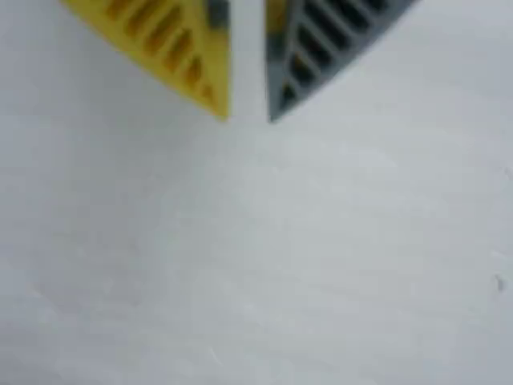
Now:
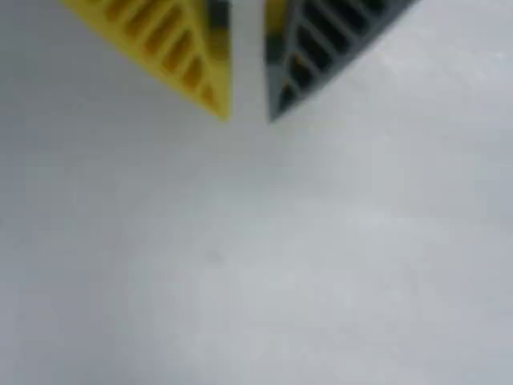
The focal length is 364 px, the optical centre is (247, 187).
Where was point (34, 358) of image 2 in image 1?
out of view
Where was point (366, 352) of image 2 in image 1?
out of view
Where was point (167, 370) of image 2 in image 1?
out of view
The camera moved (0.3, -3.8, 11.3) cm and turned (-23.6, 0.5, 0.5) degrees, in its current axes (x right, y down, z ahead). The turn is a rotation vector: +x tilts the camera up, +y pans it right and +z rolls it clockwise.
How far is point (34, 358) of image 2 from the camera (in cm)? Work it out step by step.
Same point in image 1: out of view, so can't triangulate
Depth by eye ≈ 14.9 cm
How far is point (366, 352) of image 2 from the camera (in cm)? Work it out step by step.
Same point in image 1: out of view, so can't triangulate
Depth by eye ≈ 14.7 cm
